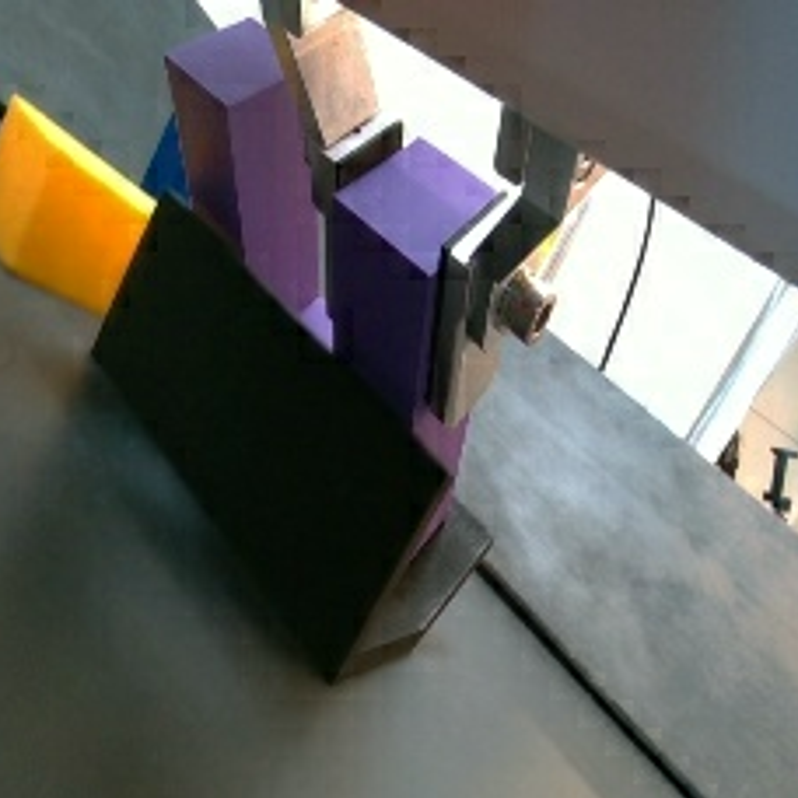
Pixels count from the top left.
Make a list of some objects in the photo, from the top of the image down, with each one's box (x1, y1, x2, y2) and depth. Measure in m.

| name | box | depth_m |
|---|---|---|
| blue block | [140, 116, 189, 203] | 0.401 |
| black block holder | [94, 196, 490, 682] | 0.142 |

